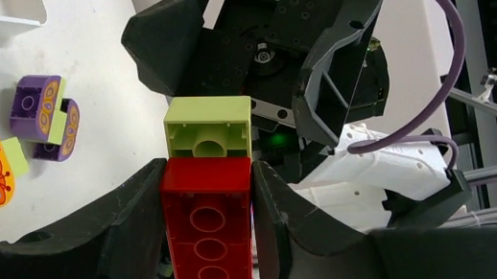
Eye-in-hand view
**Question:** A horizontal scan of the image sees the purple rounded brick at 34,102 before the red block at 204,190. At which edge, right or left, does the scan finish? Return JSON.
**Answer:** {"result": "right"}

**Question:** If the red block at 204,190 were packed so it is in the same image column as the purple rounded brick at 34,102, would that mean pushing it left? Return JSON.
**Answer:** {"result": "yes"}

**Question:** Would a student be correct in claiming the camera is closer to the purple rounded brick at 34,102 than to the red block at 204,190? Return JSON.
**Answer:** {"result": "no"}

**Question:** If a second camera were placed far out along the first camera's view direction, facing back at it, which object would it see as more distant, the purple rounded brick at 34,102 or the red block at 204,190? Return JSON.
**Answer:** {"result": "the red block"}

